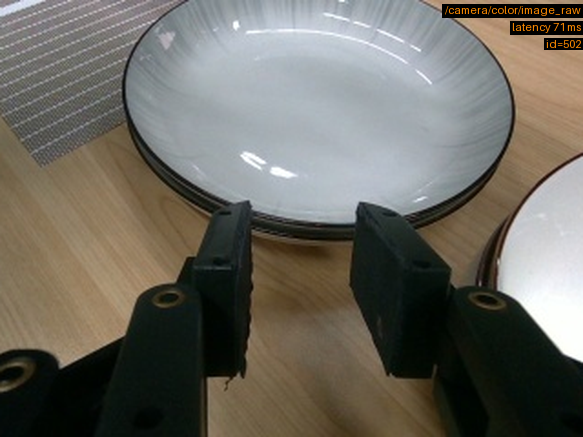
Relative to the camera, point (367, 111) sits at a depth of 0.22 m.
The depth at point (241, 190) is 0.18 m.
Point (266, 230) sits 0.14 m from the camera.
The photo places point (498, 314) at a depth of 0.07 m.
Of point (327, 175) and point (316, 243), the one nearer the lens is point (316, 243).
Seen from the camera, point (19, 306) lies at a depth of 0.15 m.
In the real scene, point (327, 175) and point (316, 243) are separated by 0.05 m, point to point.
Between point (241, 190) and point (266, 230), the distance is 0.04 m.
